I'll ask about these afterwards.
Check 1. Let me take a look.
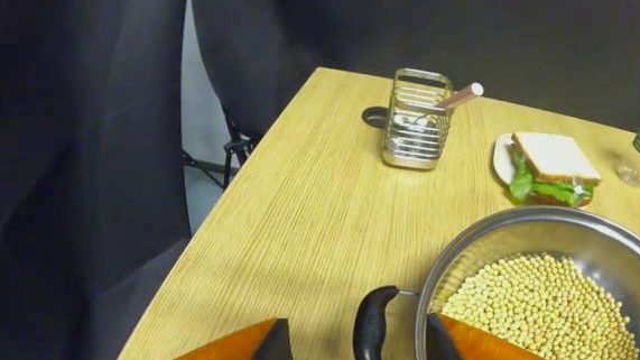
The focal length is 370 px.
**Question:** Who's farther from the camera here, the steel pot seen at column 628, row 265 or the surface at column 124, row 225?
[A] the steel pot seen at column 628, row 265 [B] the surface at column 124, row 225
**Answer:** B

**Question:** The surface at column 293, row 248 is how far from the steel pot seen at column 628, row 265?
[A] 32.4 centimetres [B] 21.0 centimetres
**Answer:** A

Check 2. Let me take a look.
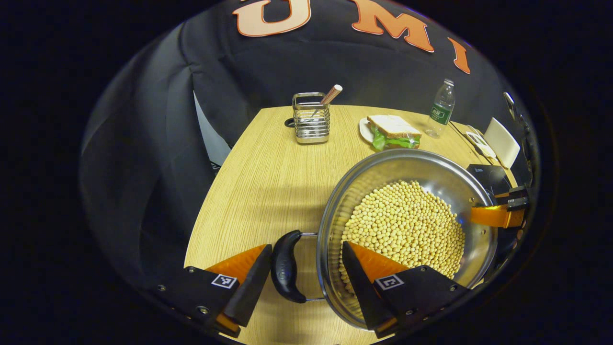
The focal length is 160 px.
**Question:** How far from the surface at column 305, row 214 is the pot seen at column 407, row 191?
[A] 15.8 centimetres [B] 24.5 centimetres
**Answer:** A

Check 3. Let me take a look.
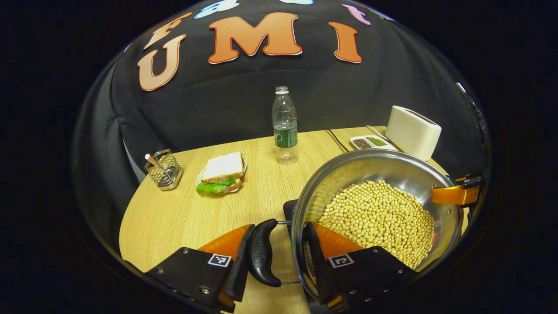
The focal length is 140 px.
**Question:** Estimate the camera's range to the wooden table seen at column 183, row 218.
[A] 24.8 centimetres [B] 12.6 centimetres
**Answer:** A

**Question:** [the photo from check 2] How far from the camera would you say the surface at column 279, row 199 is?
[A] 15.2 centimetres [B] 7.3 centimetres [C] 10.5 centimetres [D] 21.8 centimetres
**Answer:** D

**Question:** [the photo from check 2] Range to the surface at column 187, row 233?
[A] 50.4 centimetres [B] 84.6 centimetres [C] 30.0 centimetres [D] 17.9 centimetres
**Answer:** A

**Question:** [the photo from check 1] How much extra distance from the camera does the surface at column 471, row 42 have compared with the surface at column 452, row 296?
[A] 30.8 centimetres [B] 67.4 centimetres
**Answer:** A

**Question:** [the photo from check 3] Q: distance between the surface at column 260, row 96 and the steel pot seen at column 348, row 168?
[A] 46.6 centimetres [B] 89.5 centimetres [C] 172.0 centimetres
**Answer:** A

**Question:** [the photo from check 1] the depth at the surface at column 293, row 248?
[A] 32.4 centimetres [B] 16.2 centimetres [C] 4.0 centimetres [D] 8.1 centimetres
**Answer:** A

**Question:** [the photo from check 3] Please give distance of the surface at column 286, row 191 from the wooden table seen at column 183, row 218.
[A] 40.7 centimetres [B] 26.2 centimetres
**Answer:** B

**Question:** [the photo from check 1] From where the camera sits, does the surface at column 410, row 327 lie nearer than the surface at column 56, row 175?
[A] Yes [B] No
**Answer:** A

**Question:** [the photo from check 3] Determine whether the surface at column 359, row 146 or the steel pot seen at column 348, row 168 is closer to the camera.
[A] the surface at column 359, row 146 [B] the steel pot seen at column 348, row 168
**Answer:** B

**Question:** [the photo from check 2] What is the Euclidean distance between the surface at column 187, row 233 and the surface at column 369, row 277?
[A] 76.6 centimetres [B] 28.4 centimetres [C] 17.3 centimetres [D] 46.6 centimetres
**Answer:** A

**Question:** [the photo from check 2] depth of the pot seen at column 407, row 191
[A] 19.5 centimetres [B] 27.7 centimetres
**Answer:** A

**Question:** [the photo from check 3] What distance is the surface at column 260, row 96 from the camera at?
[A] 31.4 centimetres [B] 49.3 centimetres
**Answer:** B

